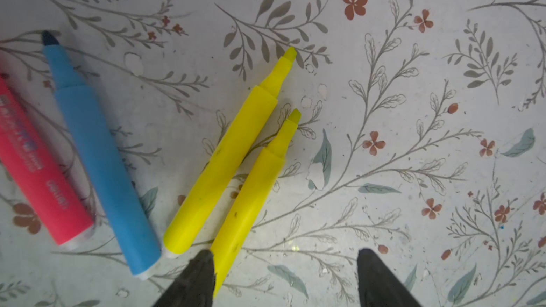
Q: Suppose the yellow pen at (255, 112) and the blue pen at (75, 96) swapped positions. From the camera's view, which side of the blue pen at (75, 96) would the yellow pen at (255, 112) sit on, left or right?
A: left
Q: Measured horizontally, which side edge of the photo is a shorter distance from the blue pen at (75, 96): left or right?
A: left
